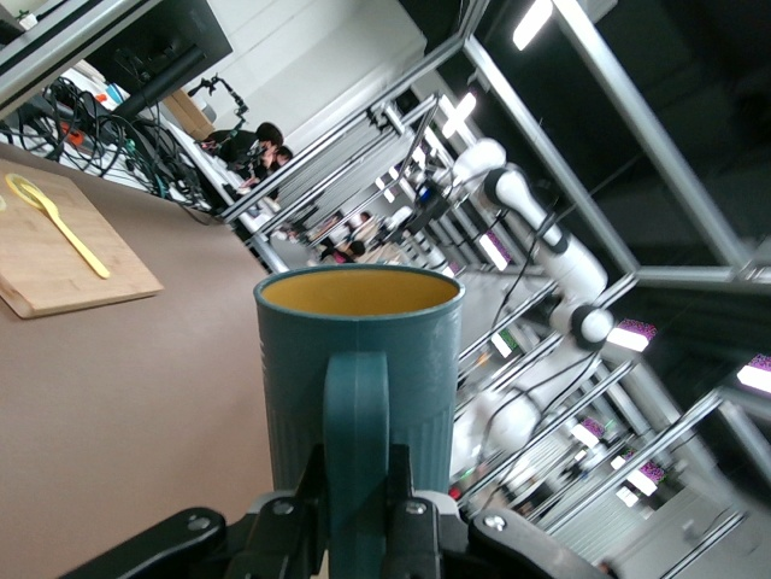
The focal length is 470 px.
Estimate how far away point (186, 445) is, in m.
0.58
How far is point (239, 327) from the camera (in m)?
1.08
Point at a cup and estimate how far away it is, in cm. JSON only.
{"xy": [359, 338], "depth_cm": 14.3}
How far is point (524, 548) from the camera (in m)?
0.10
